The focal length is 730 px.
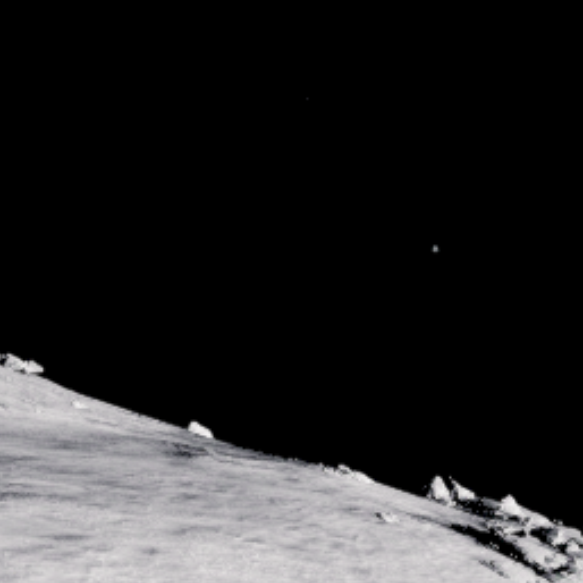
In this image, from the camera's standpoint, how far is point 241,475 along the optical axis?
18914 millimetres

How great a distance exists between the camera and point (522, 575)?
1491 cm

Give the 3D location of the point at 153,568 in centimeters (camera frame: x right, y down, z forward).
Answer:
(-193, 397, 984)

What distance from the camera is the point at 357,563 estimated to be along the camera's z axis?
12798mm

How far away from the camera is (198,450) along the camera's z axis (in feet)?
74.6

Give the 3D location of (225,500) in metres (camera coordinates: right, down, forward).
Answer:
(-1.38, 4.61, 15.18)

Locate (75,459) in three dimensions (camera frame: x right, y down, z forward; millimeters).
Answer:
(-4714, 3870, 16018)

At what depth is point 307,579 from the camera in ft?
36.9

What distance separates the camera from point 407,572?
13.1m

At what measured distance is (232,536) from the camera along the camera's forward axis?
12.3 m

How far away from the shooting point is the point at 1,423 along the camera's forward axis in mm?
19142

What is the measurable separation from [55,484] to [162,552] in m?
3.56

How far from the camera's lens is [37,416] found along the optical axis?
22077 millimetres

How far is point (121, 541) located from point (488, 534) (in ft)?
51.7
